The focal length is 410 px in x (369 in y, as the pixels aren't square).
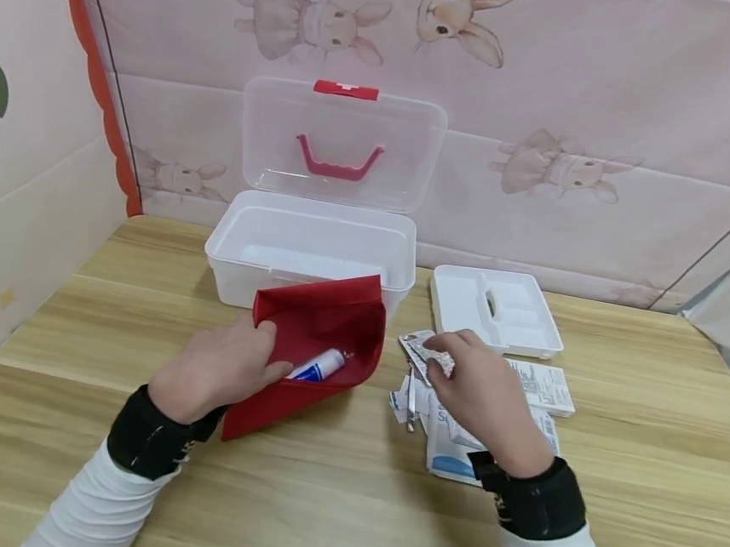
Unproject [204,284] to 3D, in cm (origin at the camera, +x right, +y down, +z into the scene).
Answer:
(-24.5, 1.9, 60.4)

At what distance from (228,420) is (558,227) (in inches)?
22.58

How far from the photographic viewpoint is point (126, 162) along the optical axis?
639 mm

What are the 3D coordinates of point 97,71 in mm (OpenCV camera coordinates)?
(-362, -302, 527)

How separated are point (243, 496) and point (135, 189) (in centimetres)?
56.6

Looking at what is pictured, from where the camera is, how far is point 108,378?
0.465m

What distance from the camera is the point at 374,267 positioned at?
69.6cm

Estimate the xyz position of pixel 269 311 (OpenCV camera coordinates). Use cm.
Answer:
(-11.0, 4.9, 46.3)

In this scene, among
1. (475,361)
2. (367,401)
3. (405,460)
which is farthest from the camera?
(367,401)

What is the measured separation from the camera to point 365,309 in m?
0.500

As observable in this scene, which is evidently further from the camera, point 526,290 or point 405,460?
point 526,290

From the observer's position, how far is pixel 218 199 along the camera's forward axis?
2.266 feet

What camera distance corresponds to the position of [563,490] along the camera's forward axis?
331mm

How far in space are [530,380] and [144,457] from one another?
470mm

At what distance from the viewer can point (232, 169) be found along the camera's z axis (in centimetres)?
65.8

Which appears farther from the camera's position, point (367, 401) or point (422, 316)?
point (422, 316)

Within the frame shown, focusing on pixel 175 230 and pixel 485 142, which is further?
pixel 175 230

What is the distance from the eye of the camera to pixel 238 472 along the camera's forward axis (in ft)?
1.366

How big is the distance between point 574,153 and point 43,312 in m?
0.771

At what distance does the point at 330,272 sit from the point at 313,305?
22.2 cm

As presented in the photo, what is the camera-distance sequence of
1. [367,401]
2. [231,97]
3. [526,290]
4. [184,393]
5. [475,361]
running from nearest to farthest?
[184,393] < [475,361] < [367,401] < [231,97] < [526,290]

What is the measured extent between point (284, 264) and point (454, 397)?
387mm

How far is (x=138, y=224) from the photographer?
2.228 ft
